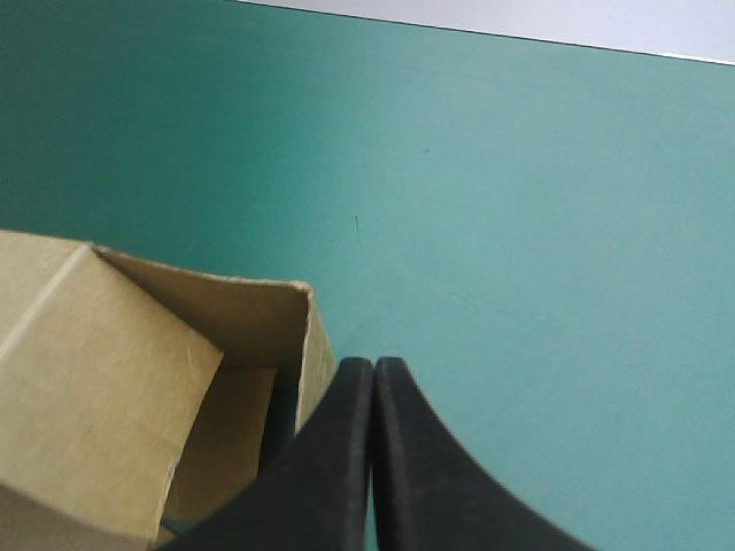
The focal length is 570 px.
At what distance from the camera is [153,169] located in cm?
49.4

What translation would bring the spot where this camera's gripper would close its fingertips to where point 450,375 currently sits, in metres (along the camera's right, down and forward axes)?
(0.059, 0.059, 0.284)

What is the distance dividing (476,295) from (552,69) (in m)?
0.231

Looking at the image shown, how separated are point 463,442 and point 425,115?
0.276m

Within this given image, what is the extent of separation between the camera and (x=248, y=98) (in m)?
0.522

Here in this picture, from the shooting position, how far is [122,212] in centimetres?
47.7

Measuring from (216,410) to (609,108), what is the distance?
0.404 metres

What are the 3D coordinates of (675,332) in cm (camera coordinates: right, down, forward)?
(22.2, 6.0, 41.0)

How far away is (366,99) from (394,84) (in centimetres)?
3.0

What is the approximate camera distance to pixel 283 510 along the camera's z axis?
0.219 feet

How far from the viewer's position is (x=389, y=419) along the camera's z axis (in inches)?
3.62

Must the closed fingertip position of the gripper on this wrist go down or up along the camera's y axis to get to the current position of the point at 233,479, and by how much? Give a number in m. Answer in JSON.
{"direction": "down", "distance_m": 0.118}

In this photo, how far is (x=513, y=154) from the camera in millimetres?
481

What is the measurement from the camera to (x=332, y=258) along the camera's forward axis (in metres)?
0.449

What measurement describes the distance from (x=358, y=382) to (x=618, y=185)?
16.58 inches

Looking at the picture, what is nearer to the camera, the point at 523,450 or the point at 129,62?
the point at 523,450

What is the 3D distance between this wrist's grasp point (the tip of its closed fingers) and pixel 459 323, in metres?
0.308

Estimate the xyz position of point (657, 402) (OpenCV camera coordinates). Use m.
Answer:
(0.199, 0.105, 0.391)

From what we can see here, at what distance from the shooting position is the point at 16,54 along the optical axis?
558 millimetres

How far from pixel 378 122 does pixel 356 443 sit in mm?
441

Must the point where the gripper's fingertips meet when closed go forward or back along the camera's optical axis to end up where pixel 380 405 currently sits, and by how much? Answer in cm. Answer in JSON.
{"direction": "back", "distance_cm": 2.5}

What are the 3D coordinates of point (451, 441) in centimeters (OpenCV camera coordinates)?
(1.3, 2.9, 8.6)

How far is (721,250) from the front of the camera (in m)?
0.434
